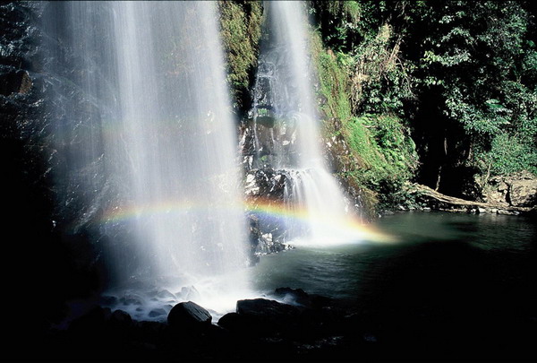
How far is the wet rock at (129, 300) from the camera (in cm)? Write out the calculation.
Endpoints: (119, 300), (140, 299)
Actual span ≈ 36.0 cm
Span in pixels = √((140 − 119)² + (300 − 299)²) = 21 px
Focal length ≈ 360 px
Depth = focal length × actual span / span in pixels = 360 × 36.0 / 21 = 617.1 cm
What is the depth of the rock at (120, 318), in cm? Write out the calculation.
Endpoints: (109, 319), (132, 319)
Actual span ≈ 33.3 cm
Span in pixels = 132 − 109 = 23 px
Depth = focal length × actual span / span in pixels = 360 × 33.3 / 23 = 521.2 cm
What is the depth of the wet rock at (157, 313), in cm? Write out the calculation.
Endpoints: (148, 314), (165, 311)
Actual span ≈ 27.5 cm
Span in pixels = √((165 − 148)² + (314 − 311)²) = 17 px
Depth = focal length × actual span / span in pixels = 360 × 27.5 / 17 = 582.4 cm
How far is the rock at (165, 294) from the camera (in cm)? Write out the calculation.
Endpoints: (157, 294), (175, 295)
Actual span ≈ 33.4 cm
Span in pixels = √((175 − 157)² + (295 − 294)²) = 18 px
Depth = focal length × actual span / span in pixels = 360 × 33.4 / 18 = 668.0 cm
